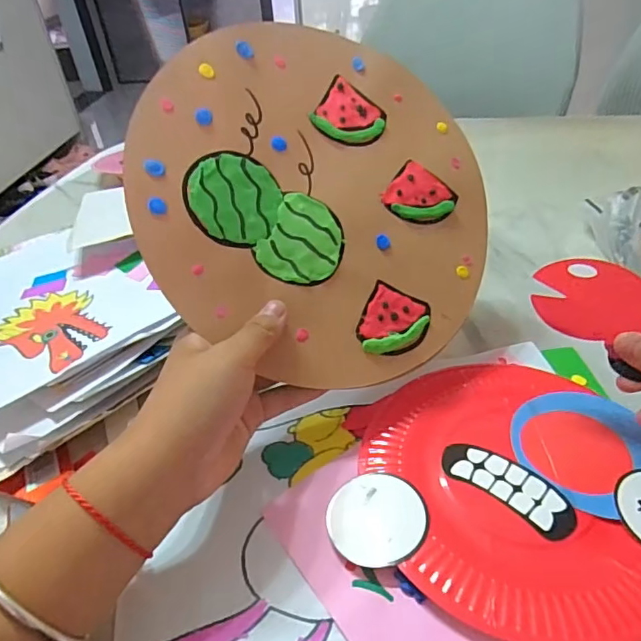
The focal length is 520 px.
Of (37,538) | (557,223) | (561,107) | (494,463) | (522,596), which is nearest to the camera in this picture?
(37,538)

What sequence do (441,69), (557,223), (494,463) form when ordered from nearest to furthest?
(494,463) < (557,223) < (441,69)

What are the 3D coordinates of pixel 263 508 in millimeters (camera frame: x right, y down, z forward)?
(-33, 110, 301)

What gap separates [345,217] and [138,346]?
0.172 meters

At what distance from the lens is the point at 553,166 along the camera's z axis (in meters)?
0.617

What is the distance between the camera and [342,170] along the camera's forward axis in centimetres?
34.6

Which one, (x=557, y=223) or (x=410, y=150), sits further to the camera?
(x=557, y=223)

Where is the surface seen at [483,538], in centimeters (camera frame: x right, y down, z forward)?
(8.5, 11.4, 27.0)

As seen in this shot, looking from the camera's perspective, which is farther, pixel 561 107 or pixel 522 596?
pixel 561 107

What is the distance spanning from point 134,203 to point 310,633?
0.239 metres

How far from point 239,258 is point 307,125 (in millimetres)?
106

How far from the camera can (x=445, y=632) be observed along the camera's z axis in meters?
0.244

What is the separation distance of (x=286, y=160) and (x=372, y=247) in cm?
7.9

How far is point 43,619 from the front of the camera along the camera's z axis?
0.211m

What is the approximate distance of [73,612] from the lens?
8.74 inches

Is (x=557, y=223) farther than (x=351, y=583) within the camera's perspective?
Yes

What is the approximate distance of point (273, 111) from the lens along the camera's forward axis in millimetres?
336

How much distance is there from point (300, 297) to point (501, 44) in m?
1.023

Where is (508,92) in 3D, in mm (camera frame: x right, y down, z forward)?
(401, -487, 1107)

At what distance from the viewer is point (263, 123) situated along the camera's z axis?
1.088ft

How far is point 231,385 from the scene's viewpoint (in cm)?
25.9

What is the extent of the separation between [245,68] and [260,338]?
180mm

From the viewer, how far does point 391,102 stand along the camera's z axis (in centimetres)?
36.9
